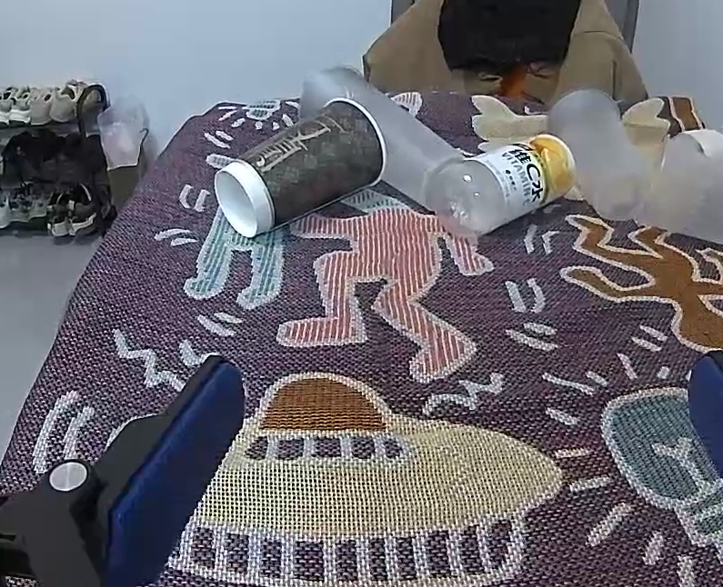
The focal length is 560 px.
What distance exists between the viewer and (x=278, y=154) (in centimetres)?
43.7

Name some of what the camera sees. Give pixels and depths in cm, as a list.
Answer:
- chair (411, 52): 112.1 cm
- dark patterned cup (306, 173): 44.3 cm

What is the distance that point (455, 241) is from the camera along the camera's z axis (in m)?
0.451

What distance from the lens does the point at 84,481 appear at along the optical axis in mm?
77

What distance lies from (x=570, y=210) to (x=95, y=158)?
67.94 inches

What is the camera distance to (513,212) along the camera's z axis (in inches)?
17.33

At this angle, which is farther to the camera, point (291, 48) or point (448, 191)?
point (291, 48)

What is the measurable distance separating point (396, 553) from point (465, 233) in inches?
11.00

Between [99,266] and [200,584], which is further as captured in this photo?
[99,266]

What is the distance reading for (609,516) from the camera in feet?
0.795

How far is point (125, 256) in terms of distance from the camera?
0.400 m

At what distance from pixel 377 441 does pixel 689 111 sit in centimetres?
63.4

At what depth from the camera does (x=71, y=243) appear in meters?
1.854

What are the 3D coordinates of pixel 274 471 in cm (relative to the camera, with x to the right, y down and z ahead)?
(-4.6, 9.0, 27.2)

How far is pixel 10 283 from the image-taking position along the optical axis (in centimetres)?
166.0

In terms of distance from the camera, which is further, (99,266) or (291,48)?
(291,48)

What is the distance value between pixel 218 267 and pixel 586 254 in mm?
292

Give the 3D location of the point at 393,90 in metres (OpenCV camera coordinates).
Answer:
(0.062, -0.440, 1.160)
